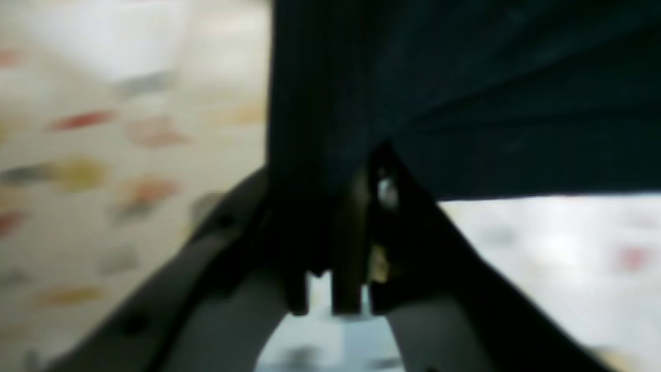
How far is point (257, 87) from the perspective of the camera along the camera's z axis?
130 millimetres

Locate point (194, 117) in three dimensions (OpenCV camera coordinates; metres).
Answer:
(-0.041, -0.021, 0.135)

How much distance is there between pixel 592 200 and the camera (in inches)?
4.70

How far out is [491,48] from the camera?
0.376ft

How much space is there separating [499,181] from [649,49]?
48 mm

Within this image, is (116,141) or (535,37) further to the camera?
(116,141)

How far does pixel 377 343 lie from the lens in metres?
0.140

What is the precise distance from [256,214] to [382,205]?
2.6 centimetres

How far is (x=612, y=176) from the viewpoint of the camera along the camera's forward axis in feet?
0.380

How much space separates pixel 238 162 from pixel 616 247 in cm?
11.0

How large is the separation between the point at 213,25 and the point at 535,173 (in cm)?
9.9

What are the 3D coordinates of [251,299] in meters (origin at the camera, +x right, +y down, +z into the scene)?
(-0.015, 0.022, 0.087)

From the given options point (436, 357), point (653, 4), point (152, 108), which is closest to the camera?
point (436, 357)

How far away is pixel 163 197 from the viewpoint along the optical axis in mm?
142

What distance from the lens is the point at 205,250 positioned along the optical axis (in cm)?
8.0

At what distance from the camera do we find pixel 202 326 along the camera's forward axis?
0.223ft

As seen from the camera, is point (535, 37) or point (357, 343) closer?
point (535, 37)

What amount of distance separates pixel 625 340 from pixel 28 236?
18.9cm

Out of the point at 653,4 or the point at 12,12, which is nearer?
the point at 653,4

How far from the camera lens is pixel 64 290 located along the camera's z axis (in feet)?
0.505

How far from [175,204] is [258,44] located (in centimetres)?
5.6

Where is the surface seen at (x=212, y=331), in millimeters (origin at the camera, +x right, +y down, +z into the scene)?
(-19, 23, 72)

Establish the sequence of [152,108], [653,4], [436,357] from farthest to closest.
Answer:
[152,108], [653,4], [436,357]
